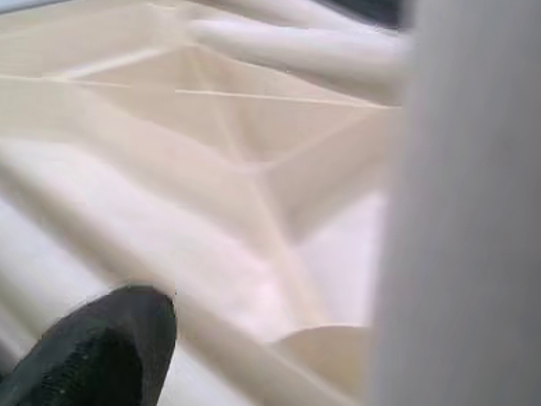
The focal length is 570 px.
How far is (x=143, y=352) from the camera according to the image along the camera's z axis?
0.085 m

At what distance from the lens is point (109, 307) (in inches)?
3.36

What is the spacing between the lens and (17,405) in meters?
0.065

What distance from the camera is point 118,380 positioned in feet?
0.253

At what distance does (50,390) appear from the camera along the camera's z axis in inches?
2.64

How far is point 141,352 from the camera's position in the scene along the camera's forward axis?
83 millimetres
